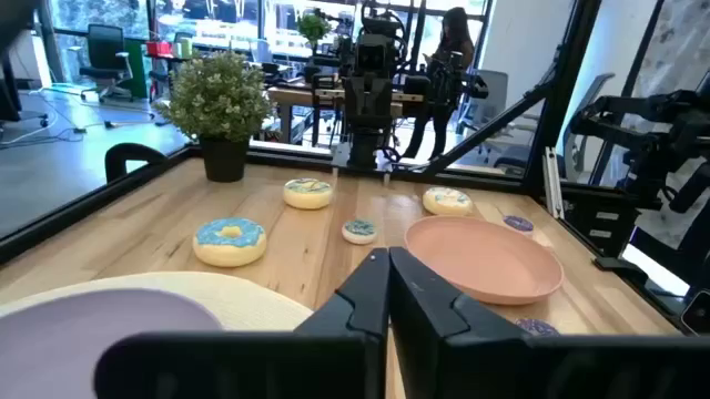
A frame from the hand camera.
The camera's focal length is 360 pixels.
gripper has to go left to reach the lilac plate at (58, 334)? Format: JSON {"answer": true}
What's the straight-line gap from fingertip to the blue donut at (211, 237) (cm)? Format: JSON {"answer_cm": 33.8}
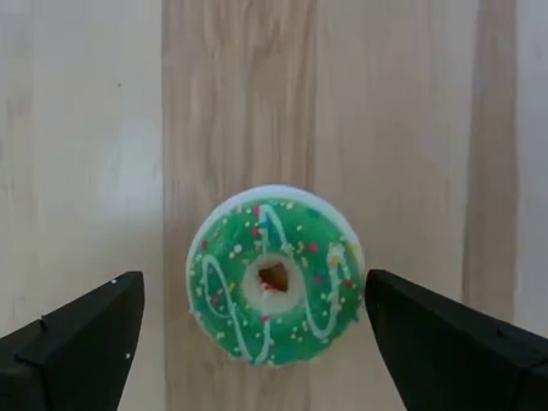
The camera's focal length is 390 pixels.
What's the straight-line gap from fingertip to the green mini donut (cm)? Format: JSON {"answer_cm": 1.2}
